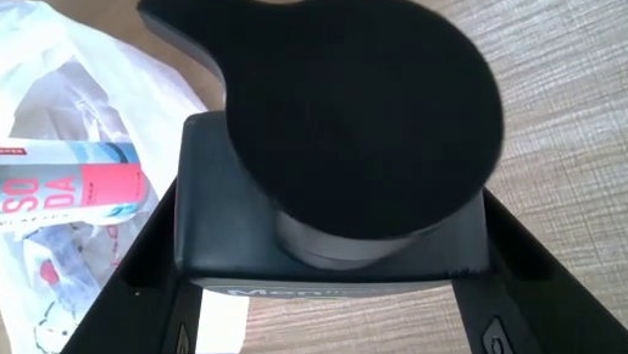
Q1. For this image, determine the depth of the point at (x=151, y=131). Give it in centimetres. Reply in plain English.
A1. The range from the camera to the point at (x=151, y=131) is 21.7 centimetres.

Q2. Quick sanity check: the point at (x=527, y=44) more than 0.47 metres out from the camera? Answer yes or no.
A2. no

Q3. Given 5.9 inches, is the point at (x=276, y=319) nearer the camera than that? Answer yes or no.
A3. no

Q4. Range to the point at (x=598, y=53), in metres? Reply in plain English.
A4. The point at (x=598, y=53) sits 0.202 metres from the camera.

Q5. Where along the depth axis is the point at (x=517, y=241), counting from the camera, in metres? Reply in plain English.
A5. The estimated depth of the point at (x=517, y=241) from the camera is 0.091 metres.

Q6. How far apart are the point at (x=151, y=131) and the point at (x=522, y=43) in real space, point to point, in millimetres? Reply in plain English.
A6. Going straight from the point at (x=151, y=131) to the point at (x=522, y=43) covers 203 millimetres.

